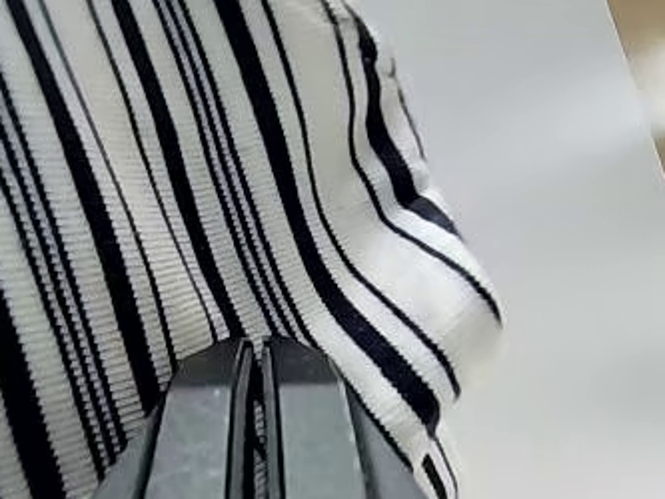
which of pixel (86, 248) and pixel (254, 346) does the camera see from farther away
My answer is pixel (254, 346).
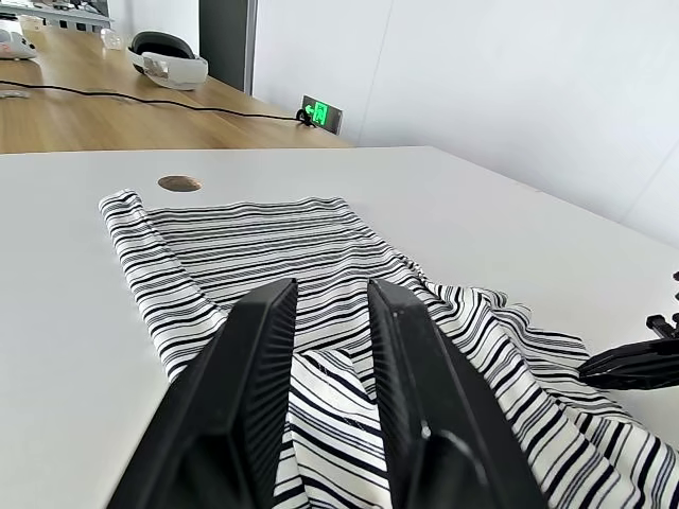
which of the wooden desk near (64, 106) and pixel (611, 382) does the camera see from farther away
My answer is the wooden desk near (64, 106).
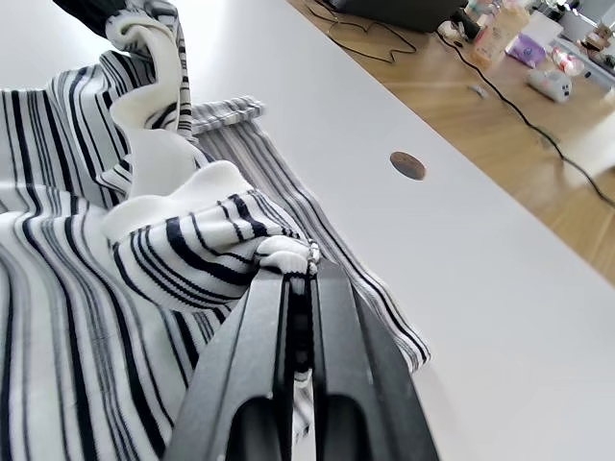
which of pixel (479, 73) and pixel (212, 244) does the camera see from farther away
My answer is pixel (479, 73).
